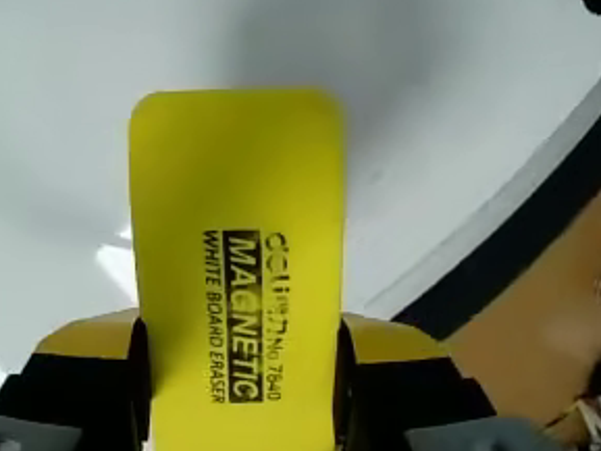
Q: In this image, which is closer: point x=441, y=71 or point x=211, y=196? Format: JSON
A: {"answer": "point x=211, y=196"}
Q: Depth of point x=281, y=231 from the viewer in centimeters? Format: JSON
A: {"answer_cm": 9.1}
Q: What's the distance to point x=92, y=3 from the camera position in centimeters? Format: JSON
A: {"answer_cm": 16.5}
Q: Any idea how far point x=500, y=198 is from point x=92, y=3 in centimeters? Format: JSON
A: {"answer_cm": 23.0}
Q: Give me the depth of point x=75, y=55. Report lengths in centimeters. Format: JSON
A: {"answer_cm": 17.2}
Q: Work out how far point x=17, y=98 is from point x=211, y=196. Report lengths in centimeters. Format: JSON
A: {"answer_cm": 15.6}
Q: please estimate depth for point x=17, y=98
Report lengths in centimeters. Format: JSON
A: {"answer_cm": 17.4}
